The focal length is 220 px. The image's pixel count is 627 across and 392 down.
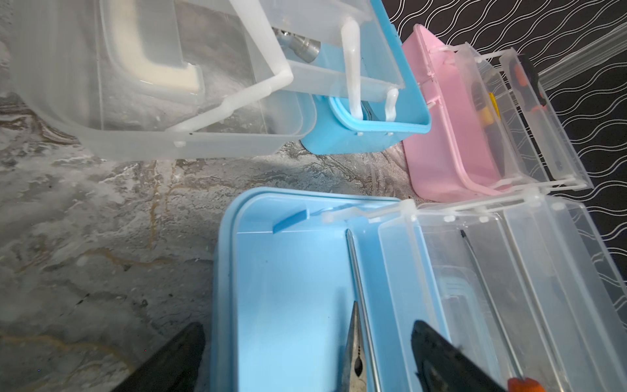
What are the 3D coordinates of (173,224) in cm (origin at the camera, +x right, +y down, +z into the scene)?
(-9.3, 2.5, 15.1)

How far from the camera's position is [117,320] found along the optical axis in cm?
12.4

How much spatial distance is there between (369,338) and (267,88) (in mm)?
208

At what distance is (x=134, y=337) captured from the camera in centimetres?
12.6

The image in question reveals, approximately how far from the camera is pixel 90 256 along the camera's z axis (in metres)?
0.126

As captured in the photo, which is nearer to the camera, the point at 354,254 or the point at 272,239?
the point at 272,239

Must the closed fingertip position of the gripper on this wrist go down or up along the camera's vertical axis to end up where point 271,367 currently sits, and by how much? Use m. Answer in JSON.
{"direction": "down", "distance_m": 0.072}

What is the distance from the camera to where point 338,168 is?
252mm

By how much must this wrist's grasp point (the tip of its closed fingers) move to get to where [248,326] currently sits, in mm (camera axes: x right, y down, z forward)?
(-44, 44, 62)

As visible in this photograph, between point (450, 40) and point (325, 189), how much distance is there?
0.564 meters

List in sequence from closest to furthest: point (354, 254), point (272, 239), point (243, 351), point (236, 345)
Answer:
point (236, 345), point (243, 351), point (272, 239), point (354, 254)

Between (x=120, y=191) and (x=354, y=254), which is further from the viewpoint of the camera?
(x=354, y=254)

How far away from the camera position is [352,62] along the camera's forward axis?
0.132m

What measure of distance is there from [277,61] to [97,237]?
14.2 centimetres

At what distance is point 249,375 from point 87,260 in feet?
0.393

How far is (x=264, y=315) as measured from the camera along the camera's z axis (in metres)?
0.164

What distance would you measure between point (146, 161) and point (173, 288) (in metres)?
0.083

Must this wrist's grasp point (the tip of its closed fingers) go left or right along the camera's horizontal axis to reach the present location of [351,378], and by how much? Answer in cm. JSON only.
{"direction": "right", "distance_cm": 3.4}

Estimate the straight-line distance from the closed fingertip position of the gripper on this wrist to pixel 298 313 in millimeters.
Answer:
95

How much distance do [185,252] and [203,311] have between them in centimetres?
3.9

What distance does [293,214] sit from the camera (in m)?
0.165

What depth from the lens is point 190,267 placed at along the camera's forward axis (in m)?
0.149

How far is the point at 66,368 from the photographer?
110mm

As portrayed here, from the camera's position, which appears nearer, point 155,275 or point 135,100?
point 155,275

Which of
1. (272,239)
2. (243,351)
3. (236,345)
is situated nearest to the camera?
(236,345)

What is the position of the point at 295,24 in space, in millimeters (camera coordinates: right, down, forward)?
(-6, -73, 107)

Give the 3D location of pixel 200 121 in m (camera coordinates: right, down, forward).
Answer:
(-0.065, -0.036, 0.132)
